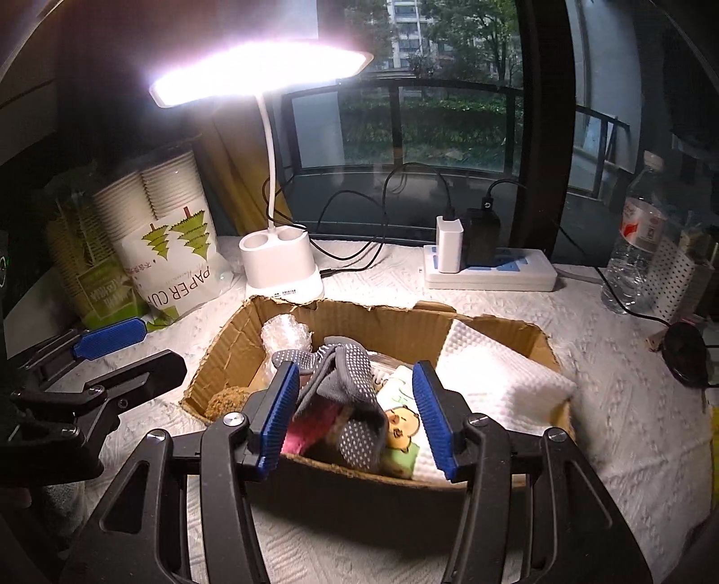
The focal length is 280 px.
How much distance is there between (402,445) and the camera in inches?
5.52

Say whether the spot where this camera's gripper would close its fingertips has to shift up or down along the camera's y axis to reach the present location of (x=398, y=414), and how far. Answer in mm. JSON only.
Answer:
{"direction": "down", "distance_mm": 37}

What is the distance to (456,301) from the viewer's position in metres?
0.319

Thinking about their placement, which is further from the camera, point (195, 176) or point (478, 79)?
point (478, 79)

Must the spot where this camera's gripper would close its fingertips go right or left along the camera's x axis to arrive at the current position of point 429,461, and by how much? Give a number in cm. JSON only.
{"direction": "right", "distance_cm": 4.1}

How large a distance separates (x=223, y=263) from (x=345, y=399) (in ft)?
0.948

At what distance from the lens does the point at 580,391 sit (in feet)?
0.629

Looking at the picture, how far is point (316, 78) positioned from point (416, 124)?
0.937ft

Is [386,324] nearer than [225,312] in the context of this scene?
Yes

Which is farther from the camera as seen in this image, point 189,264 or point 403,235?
point 403,235

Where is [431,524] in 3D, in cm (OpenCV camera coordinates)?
(5.3, 16.0, 13.8)

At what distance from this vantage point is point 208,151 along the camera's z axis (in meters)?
0.348

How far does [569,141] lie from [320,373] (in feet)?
1.518

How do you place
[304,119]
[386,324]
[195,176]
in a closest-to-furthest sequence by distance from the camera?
1. [386,324]
2. [195,176]
3. [304,119]

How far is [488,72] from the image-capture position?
30.2cm

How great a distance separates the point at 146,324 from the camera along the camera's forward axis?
0.313m

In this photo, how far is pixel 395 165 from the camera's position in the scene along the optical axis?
17.56 inches

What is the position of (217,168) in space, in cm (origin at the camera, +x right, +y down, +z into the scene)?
(-22.2, -20.2, 37.4)

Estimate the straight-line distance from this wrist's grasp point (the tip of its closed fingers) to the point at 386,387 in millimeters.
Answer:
53

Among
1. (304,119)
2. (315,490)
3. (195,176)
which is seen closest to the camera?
(315,490)

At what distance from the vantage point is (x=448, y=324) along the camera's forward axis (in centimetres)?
20.9

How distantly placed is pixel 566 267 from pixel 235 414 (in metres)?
0.469

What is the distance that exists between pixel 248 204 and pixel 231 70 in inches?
12.96

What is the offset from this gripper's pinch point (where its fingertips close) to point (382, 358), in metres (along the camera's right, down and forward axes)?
(0.022, 0.018, 0.099)

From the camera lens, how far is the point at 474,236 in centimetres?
30.3

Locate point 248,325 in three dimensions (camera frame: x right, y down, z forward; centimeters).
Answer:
(-9.9, 2.9, 24.3)

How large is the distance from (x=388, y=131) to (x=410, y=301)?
0.298m
